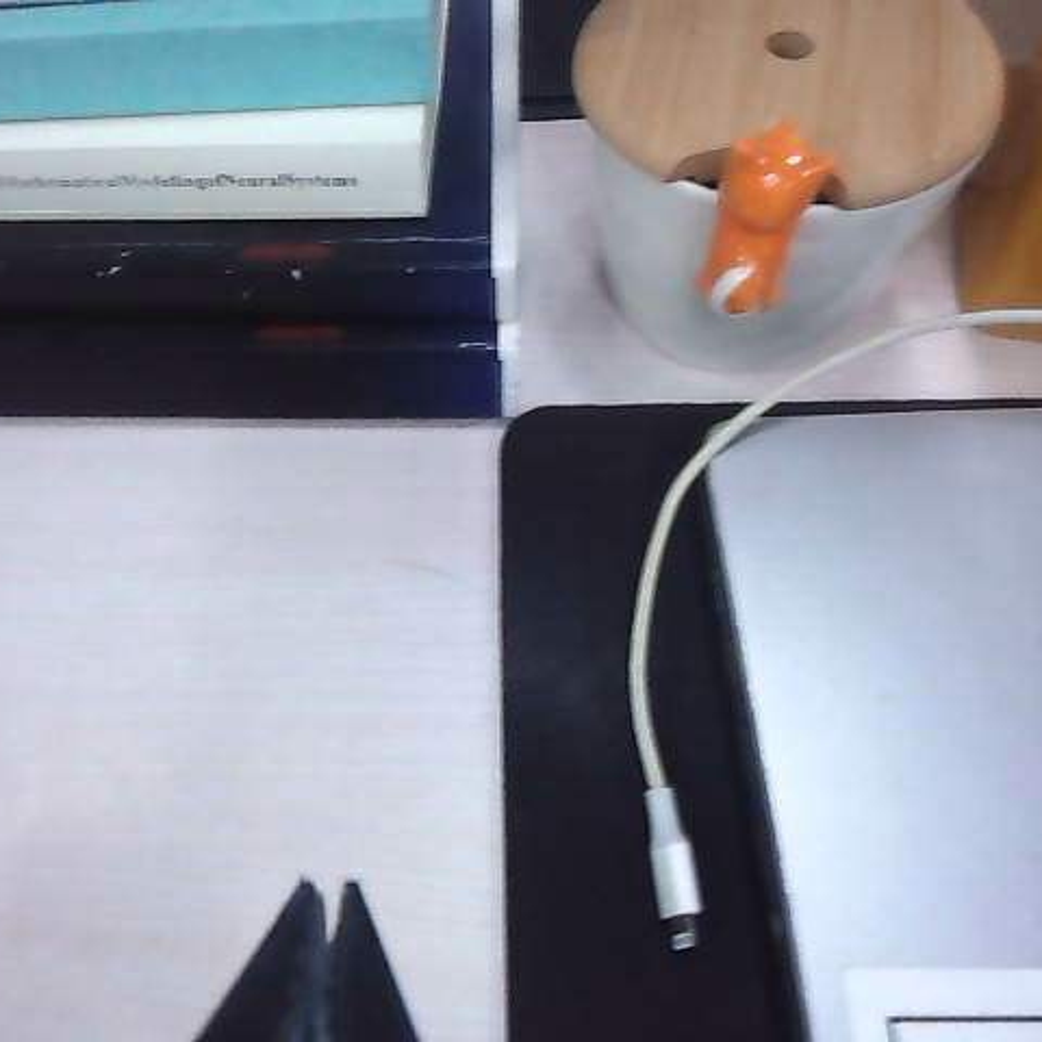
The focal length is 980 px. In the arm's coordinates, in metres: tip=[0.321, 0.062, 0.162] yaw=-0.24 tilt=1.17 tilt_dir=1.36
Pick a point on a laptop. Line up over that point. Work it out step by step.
Laptop: pixel (917, 695)
Spot straight below the gripper: below the picture
Gap right in the picture ≈ 0.106 m
Gap up in the picture ≈ 0.071 m
Picture right, in the arm's axes = (cos(yaw), sin(yaw)) = (cos(-0.24), sin(-0.24)) = (0.971, -0.238)
Picture up, in the arm's axes = (-sin(yaw), cos(yaw)) = (0.238, 0.971)
Move = gap right × picture right + gap up × picture up = 0.106 × (0.971, -0.238) + 0.071 × (0.238, 0.971) = (0.120, 0.044) m
Goal = tip + move = (0.321, 0.062) + (0.120, 0.044) = (0.441, 0.106) m
Distance to move = √(0.120² + 0.044²) = 0.128 m
Lined up already (within 0.02 m)? 0.128 ≥ 0.02, so no
